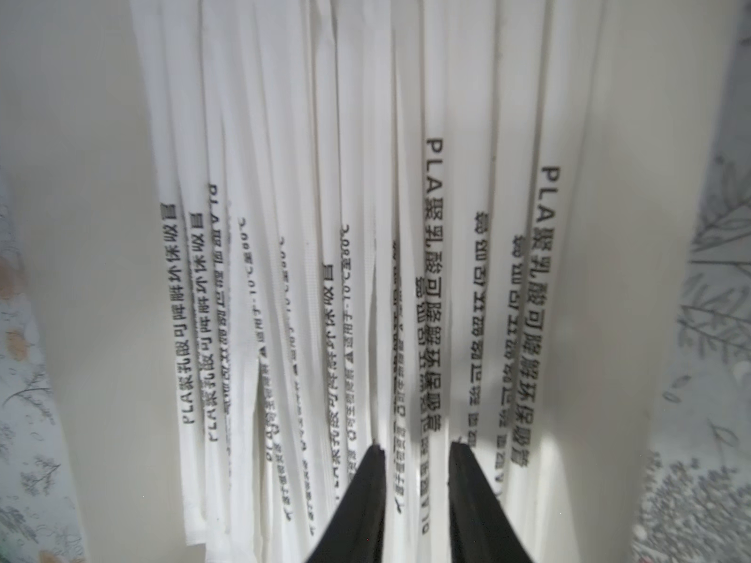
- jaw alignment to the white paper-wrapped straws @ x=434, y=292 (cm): right by 0 / up by 4
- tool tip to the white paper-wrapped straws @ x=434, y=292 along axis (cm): 3
